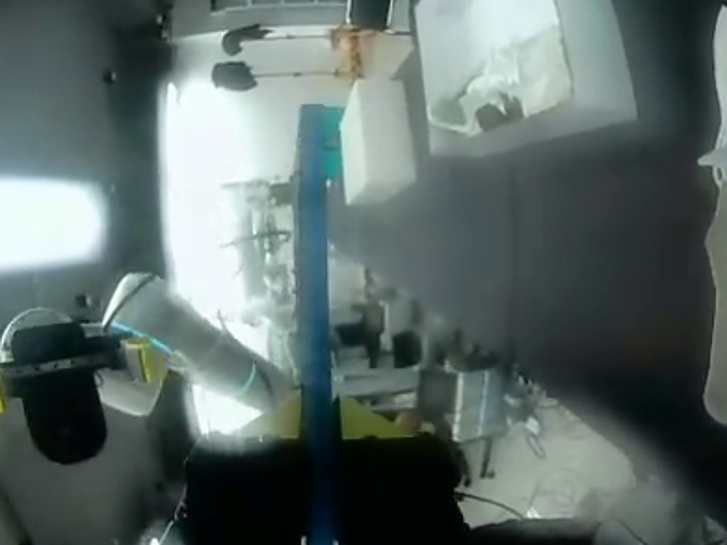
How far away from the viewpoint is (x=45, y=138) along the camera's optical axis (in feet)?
7.897

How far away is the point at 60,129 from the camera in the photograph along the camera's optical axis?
2608mm

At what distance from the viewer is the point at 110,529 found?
9.899 feet

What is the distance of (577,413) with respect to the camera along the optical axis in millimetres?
448

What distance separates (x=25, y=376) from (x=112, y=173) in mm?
4661

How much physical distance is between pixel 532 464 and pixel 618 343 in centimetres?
170.7

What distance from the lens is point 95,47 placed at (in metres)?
2.830

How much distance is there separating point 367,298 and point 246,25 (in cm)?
358.1

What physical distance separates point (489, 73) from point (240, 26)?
4757 millimetres

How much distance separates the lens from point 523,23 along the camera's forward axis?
439 millimetres

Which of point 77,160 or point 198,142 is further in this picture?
point 198,142

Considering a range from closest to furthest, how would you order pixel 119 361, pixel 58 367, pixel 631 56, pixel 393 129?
pixel 58 367, pixel 119 361, pixel 631 56, pixel 393 129

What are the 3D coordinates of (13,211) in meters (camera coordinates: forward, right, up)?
(1.917, -2.435, 0.399)

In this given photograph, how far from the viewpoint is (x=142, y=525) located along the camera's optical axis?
3775 mm

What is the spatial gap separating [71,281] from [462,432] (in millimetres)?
3659

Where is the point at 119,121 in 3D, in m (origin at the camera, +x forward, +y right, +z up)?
(3.858, -2.942, 1.823)

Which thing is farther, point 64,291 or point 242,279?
point 64,291

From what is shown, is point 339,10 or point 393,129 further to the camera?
point 339,10

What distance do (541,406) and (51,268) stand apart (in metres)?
3.874

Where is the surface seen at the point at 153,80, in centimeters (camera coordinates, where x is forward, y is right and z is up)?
(386.2, -251.9, 232.4)

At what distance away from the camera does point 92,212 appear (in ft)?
11.329

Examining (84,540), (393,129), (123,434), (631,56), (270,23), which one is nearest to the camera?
(631,56)

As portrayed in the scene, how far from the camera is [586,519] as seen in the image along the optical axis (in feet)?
3.998
